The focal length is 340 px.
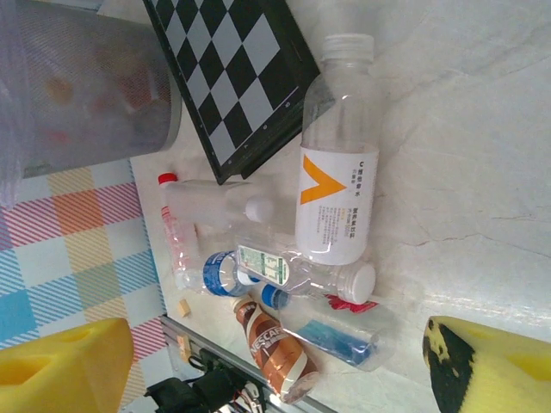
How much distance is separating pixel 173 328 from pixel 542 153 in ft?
2.583

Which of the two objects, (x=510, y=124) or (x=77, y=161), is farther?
(x=77, y=161)

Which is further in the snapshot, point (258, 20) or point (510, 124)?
point (258, 20)

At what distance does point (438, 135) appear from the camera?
259 millimetres

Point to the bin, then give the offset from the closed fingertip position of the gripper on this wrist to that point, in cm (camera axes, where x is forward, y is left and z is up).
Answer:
(77, 95), offset (33.4, 24.9, 17.8)

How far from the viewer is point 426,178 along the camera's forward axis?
0.274m

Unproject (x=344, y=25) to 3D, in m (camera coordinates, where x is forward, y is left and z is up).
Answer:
(0.297, -0.065, 0.161)

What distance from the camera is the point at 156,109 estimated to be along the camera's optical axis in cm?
51.2

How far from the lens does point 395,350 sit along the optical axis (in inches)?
13.30

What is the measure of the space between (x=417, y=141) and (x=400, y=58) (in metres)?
0.068

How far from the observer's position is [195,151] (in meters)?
0.541

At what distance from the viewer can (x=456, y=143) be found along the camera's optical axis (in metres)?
0.251

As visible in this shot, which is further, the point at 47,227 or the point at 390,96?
the point at 47,227

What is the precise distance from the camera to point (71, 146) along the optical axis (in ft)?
1.484

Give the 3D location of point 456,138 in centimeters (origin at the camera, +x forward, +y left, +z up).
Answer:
(25.0, -13.8, 5.1)

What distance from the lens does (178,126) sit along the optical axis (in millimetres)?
558

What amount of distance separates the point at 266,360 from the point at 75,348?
1.248 ft

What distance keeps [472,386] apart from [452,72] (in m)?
0.235
